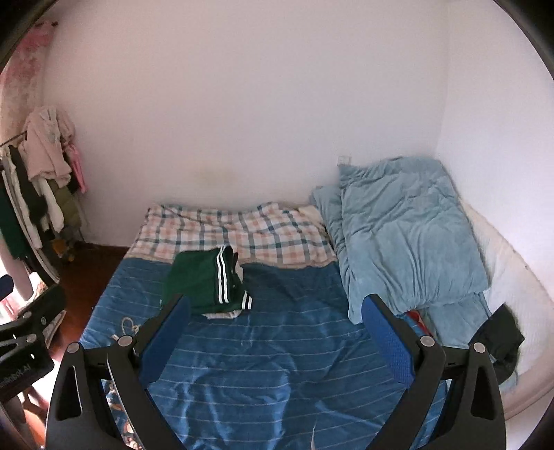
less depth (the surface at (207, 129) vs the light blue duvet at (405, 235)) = light blue duvet at (405, 235)
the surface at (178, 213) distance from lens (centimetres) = 130.4
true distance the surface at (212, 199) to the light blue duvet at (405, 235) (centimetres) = 116.1
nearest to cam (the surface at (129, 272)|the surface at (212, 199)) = surface at (129, 272)
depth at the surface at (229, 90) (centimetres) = 97.4
